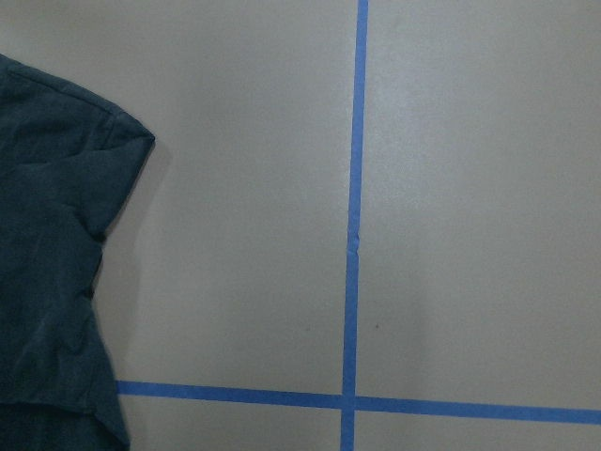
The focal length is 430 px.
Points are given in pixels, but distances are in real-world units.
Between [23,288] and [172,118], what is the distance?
0.633 ft

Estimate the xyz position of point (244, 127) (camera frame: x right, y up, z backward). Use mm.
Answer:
(-52, 88, -396)

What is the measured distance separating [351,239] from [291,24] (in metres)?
0.223

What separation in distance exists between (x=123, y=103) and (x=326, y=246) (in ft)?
0.774

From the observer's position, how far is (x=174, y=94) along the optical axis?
410 mm

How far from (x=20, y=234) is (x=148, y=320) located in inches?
5.45

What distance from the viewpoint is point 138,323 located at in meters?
0.351

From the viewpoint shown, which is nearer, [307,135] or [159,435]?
[159,435]

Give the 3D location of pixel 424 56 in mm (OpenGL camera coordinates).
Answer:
(116, 158, -410)

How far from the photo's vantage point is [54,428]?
12.80 inches

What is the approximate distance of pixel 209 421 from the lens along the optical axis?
0.327 m

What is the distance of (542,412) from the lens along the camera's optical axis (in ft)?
1.048

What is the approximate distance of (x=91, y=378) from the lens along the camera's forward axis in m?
0.329

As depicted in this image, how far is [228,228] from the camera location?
370mm

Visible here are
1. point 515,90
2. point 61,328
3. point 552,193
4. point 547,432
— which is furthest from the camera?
point 515,90

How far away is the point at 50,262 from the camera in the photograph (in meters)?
0.361

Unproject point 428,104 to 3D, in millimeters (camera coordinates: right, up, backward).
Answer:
(115, 109, -395)

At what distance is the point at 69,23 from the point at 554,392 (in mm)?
548

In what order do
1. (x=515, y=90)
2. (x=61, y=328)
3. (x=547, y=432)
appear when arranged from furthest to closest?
(x=515, y=90) > (x=61, y=328) > (x=547, y=432)

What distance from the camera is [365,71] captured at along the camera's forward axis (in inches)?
16.05

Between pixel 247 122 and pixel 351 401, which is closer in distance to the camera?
pixel 351 401

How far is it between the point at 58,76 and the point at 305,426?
39.2 cm

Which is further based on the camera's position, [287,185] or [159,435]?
[287,185]
